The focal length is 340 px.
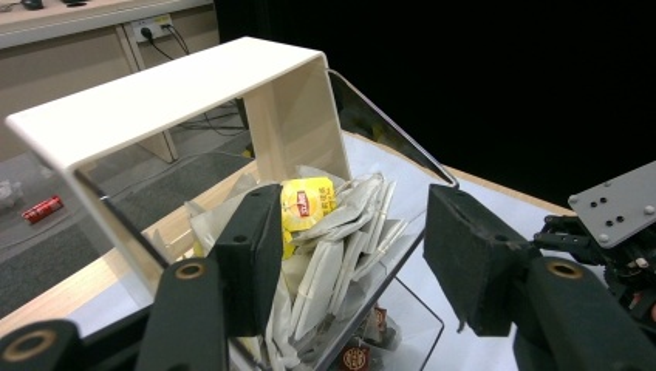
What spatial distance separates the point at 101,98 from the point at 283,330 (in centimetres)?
12.8

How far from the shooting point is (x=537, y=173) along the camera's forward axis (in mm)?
849

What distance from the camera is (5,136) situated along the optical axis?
45.90 inches

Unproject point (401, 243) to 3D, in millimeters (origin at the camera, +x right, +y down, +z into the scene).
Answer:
(35, 28, 162)

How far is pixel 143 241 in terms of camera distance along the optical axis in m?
0.11

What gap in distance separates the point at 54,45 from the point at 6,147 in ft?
1.31

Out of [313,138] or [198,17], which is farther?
[198,17]

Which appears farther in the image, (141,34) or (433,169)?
(141,34)

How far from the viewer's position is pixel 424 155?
172 mm

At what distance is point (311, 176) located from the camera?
0.19 meters

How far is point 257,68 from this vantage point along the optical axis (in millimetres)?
170

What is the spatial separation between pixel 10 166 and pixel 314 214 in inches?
89.02

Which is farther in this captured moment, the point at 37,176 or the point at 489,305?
the point at 37,176

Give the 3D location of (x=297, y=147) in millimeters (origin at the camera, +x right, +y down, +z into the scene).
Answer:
(-21, -27, 239)

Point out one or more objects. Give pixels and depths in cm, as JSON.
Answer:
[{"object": "tea bags", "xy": [341, 255], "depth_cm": 14.9}]

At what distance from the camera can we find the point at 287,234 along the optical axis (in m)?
0.17

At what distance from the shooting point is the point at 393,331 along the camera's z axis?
10.08 inches

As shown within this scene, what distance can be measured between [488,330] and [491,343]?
0.931 feet
